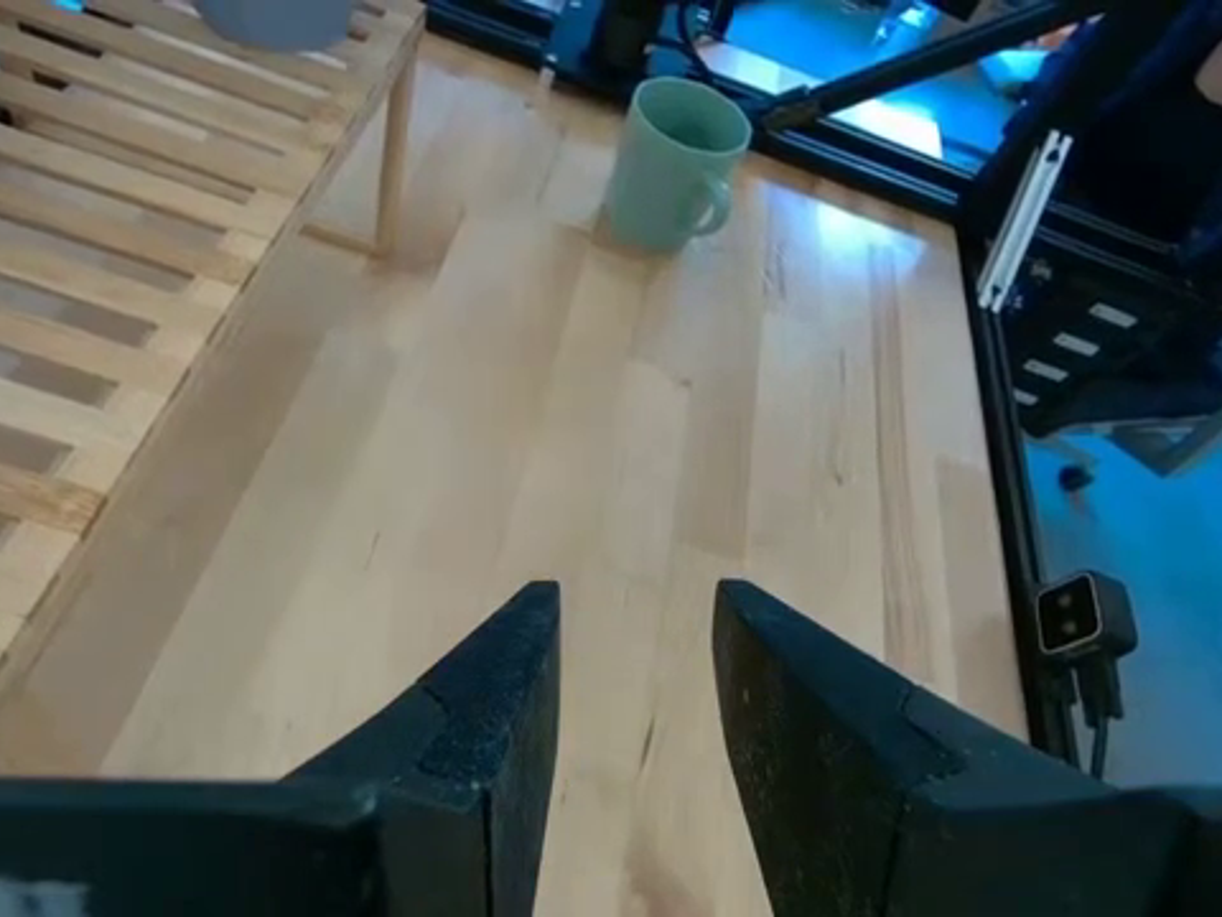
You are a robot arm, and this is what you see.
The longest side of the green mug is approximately 12.2 centimeters.
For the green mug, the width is 8.3 centimeters.
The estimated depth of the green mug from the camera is 62.1 centimeters.
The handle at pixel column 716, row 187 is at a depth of 58.7 centimeters.
